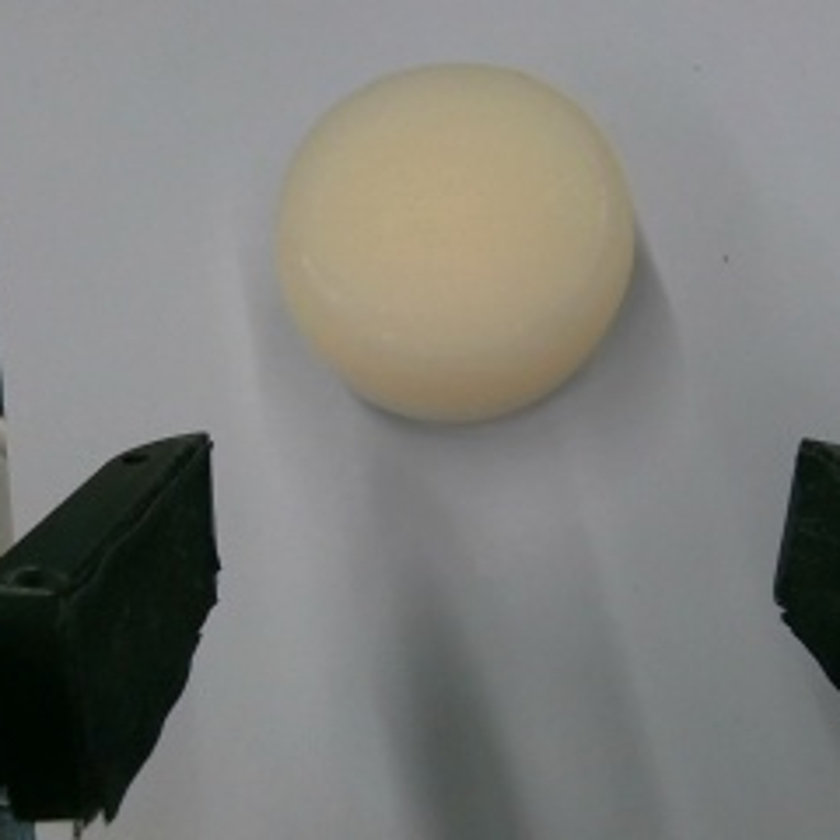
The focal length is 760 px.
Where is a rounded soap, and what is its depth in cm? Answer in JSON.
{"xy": [456, 215], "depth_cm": 12.8}
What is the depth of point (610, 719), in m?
0.138
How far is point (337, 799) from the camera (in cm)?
13.7
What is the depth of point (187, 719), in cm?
14.3
